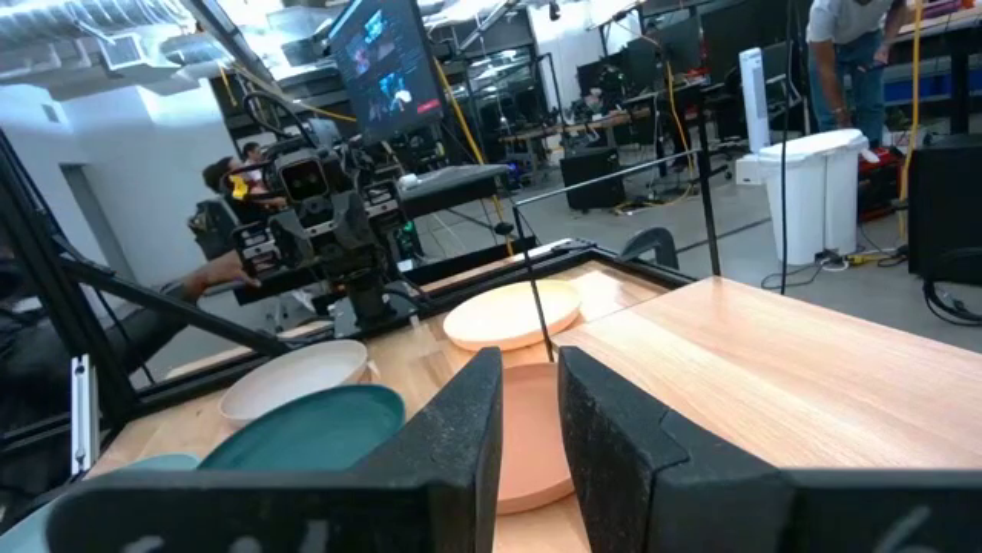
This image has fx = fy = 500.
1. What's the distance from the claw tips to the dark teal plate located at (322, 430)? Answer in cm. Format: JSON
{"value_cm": 43.9}
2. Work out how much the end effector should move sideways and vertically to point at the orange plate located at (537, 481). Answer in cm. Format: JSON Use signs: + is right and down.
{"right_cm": 2.5, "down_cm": 21.1}
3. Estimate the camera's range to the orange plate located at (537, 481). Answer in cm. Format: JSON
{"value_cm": 36.5}
